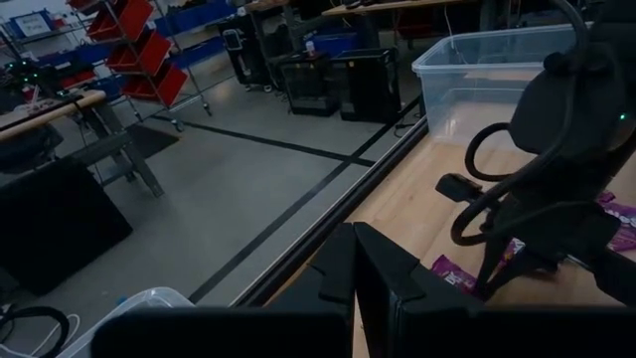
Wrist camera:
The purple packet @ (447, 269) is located 30.4 cm from the end effector's fingertips.
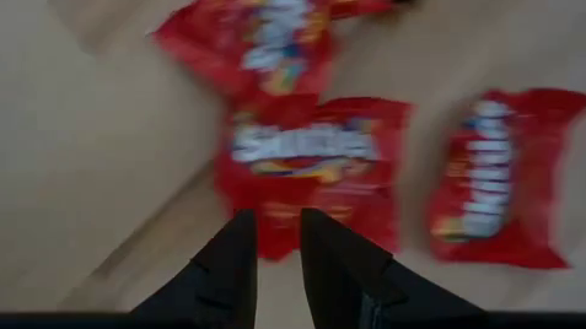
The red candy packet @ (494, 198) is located 10.1 cm from the end effector's fingertips.
